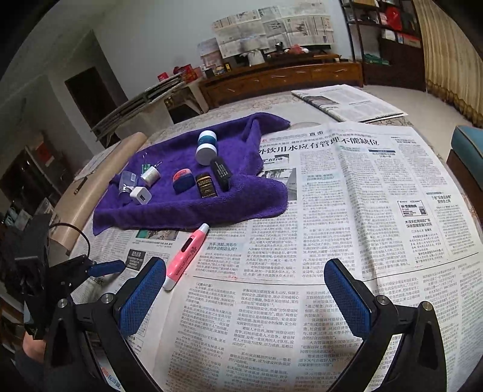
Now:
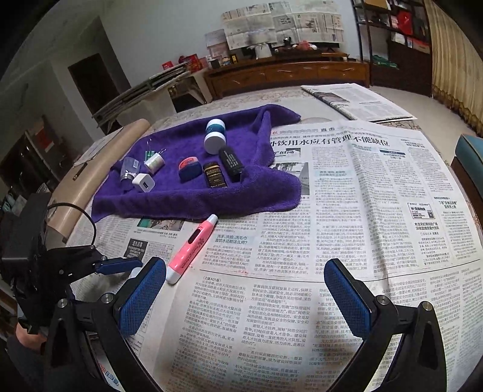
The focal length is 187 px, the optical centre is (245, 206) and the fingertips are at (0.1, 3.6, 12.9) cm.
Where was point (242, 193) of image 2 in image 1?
[229, 202]
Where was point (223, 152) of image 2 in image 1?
[214, 162]
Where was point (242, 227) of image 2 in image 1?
[232, 234]
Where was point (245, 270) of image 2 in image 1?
[235, 275]
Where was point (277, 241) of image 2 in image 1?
[265, 246]
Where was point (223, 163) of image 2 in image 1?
[214, 174]
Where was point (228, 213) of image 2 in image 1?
[219, 221]
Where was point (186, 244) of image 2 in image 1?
[179, 252]
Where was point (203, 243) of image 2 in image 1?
[196, 251]
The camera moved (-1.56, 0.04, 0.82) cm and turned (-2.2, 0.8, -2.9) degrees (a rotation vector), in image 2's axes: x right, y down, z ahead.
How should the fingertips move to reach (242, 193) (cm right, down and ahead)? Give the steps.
Match in image 1: (229, 202)
Lens distortion: small
Without the rotation = (229, 202) rotated by (2.2, -0.8, 2.9) degrees = (227, 194)
Shift in x = 227 - 242 = -15 px
Pixels from centre = 227 - 245 = -18 px
Depth = (focal length * move right - pixels from centre * move ahead) / shift = (187 * (-1.56) - (-18) * 0.82) / (-15) = (-291.72 - (-14.76)) / (-15) = -276.96 / (-15) = 18.5 cm
Right of the camera = (x - centre x) * depth / focal length = (242 - 245) * 18.5 / 187 = -0.3 cm
Down from the camera = (y - centre y) * depth / focal length = (193 - 206) * 18.5 / 187 = -1.3 cm
Offset = (right, down, depth) - fingertips = (-0.3, -1.3, 18.5) - (0.1, 3.6, 12.9) = (-0.4, -4.9, 5.6) cm
Between the fingers? no
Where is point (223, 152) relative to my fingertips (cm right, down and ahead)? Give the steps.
Match in image 1: (214, 162)
Lens distortion: small
Without the rotation = (214, 162) rotated by (2.2, -0.8, 2.9) degrees = (213, 153)
Shift in x = 213 - 223 = -10 px
Pixels from centre = 213 - 245 = -32 px
Depth = (focal length * move right - pixels from centre * move ahead) / shift = (187 * (-1.56) - (-32) * 0.82) / (-10) = (-291.72 - (-26.24)) / (-10) = -265.48 / (-10) = 26.5 cm
Right of the camera ~ -3.1 cm
Down from the camera ~ -8.0 cm
Offset = (right, down, depth) - fingertips = (-3.1, -8.0, 26.5) - (0.1, 3.6, 12.9) = (-3.2, -11.6, 13.6) cm
Between the fingers? no
